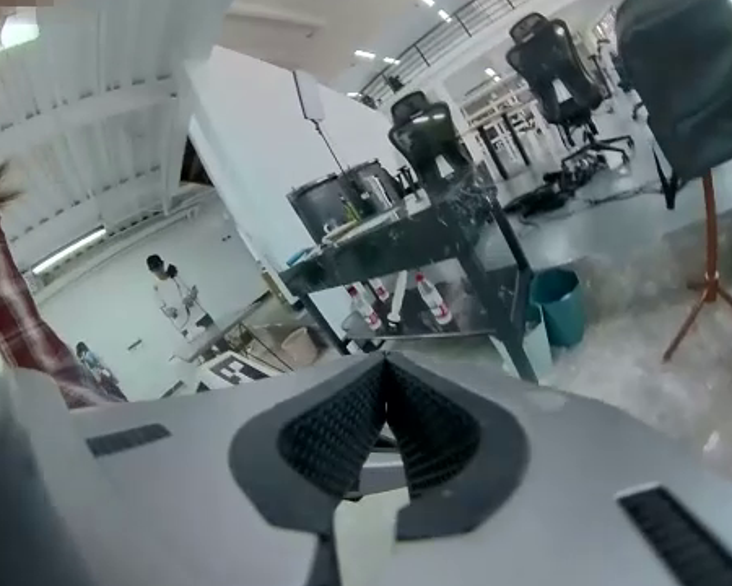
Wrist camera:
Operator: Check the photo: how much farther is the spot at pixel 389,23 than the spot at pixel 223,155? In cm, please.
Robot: 217.2 cm.
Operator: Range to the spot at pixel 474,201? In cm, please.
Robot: 62.4 cm.
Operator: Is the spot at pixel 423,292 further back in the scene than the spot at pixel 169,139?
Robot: No.
